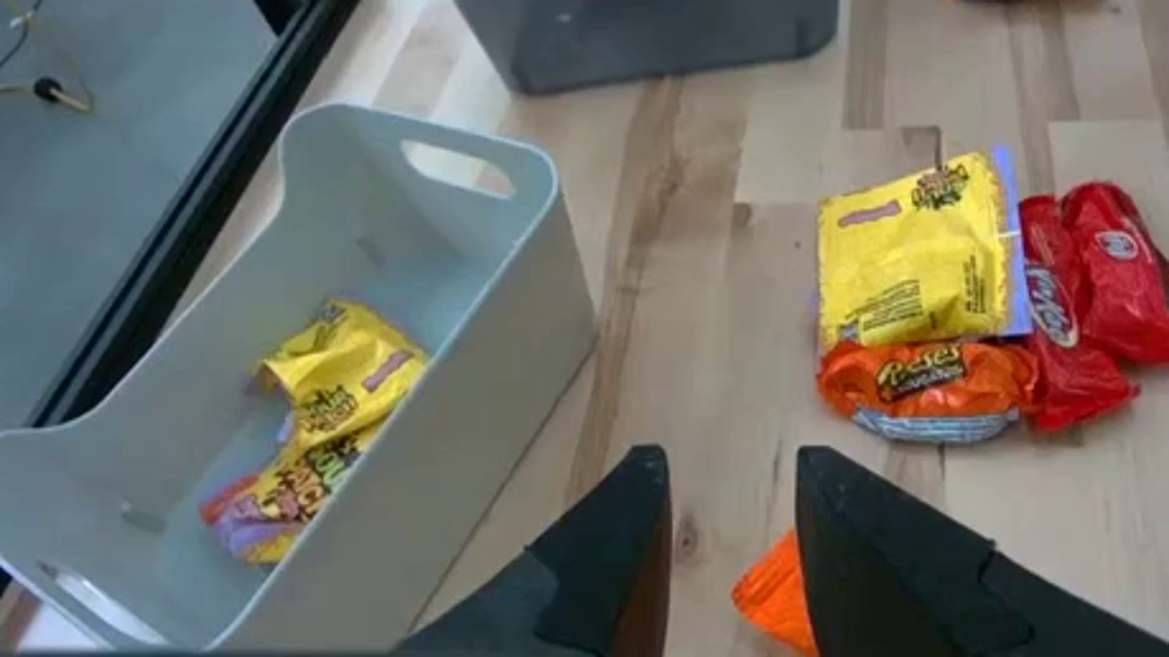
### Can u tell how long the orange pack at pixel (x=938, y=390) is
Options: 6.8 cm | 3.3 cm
6.8 cm

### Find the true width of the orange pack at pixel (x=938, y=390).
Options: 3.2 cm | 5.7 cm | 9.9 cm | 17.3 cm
3.2 cm

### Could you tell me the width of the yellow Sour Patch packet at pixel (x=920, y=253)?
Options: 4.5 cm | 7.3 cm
7.3 cm

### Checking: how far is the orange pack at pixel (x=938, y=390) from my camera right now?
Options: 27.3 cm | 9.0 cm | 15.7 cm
27.3 cm

